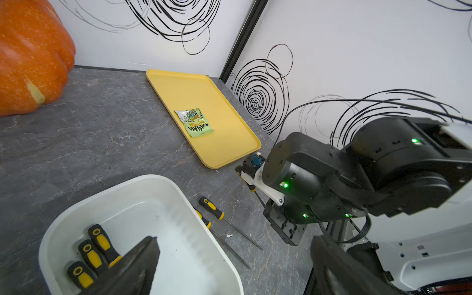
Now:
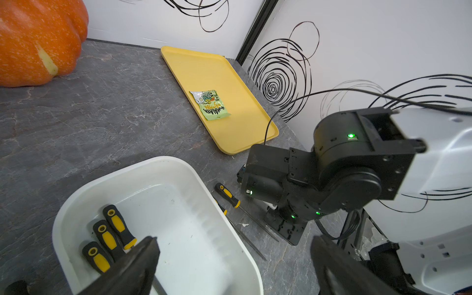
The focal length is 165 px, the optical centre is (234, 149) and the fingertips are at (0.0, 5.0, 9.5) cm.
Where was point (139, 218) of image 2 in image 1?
[124, 235]
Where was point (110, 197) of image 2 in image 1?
[95, 217]
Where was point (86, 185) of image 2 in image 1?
[72, 207]
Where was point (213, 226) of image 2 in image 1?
[197, 239]
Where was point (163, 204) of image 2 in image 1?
[148, 220]
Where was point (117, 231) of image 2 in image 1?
[103, 249]
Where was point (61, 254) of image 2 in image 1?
[47, 273]
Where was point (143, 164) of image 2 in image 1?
[128, 183]
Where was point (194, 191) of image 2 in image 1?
[178, 206]
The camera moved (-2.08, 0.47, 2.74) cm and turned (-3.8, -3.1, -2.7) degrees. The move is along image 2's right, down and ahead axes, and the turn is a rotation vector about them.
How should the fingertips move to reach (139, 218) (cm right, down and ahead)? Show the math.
In image 1: (124, 235)
Lens distortion: small
Corrected for the turn = (124, 235) rotated by (3.8, 3.1, 2.7) degrees = (136, 214)
Disparity in y = 214 − 218 = -4 px, too small to triangulate
Depth ≈ 24.8 cm
Right of the camera ≈ -14.3 cm
Down from the camera ≈ 9.7 cm
From the fingertips = (right, down, depth) − fingertips = (-14.3, 9.7, 24.8) − (0.0, 5.0, 9.5) = (-14.3, 4.7, 15.3) cm
Between the fingers? no
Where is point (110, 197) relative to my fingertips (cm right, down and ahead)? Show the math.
In image 1: (95, 217)
Lens distortion: small
Corrected for the turn = (95, 217) rotated by (3.8, 3.1, 2.7) degrees = (110, 196)
Disparity in y = 196 − 197 = -1 px, too small to triangulate
Depth ≈ 22.9 cm
Right of the camera ≈ -17.3 cm
Down from the camera ≈ 6.3 cm
From the fingertips = (right, down, depth) − fingertips = (-17.3, 6.3, 22.9) − (0.0, 5.0, 9.5) = (-17.3, 1.3, 13.4) cm
Between the fingers? no
